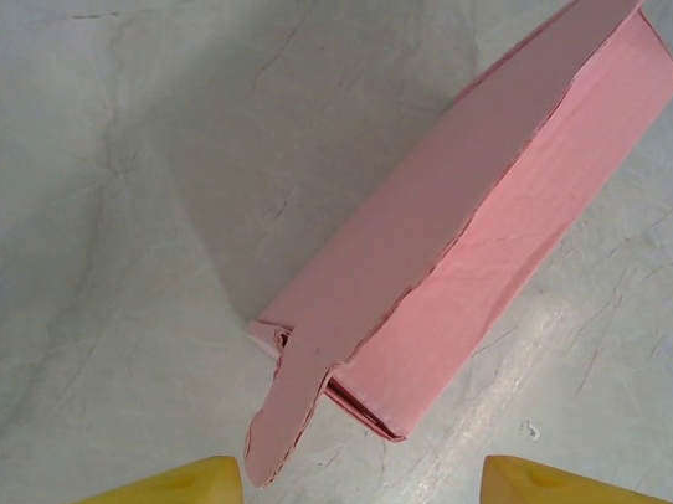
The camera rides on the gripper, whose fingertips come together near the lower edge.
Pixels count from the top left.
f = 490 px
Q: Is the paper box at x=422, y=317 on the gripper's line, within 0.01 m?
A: No
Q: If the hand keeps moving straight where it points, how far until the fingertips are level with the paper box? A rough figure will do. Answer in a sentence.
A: Ignoring sideways offset, the paper box is ahead of the fingertips along the approach axis by 0.04 m.
